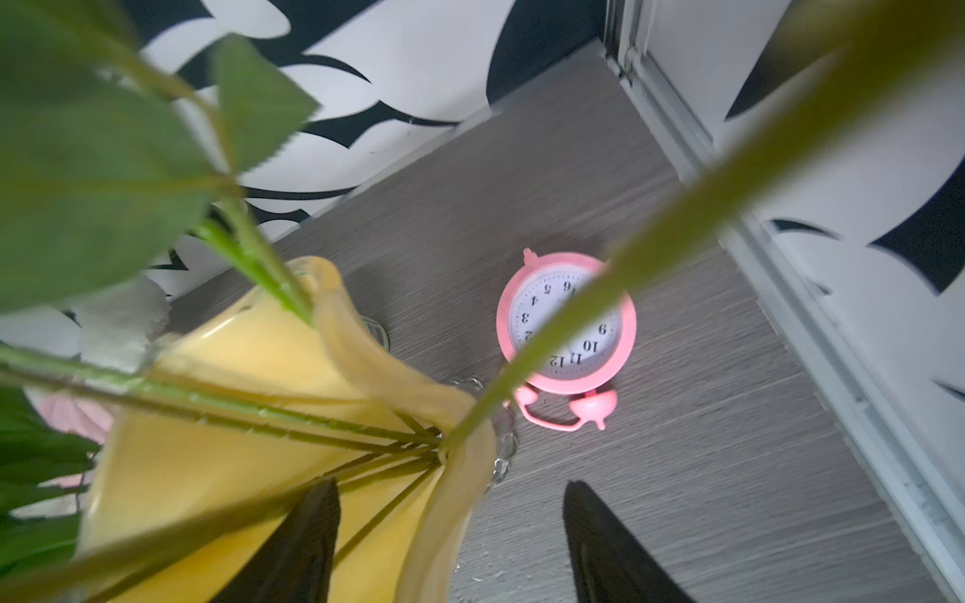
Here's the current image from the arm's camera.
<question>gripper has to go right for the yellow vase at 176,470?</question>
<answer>No.</answer>
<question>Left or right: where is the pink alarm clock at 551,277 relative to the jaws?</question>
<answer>right</answer>
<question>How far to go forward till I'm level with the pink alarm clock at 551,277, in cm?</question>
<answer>19.9</answer>
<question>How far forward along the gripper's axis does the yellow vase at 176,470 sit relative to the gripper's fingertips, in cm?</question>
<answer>2.3</answer>
